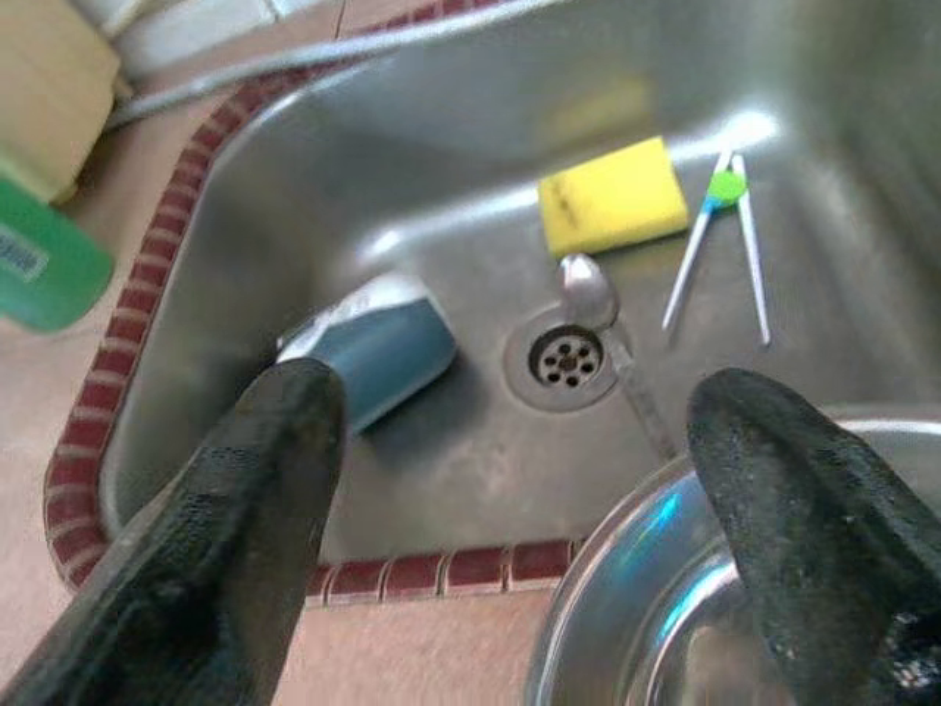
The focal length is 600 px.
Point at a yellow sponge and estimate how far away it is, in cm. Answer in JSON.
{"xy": [615, 199], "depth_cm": 39.7}
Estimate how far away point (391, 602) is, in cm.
17.7
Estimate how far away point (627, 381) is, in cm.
35.4
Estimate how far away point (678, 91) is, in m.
0.39
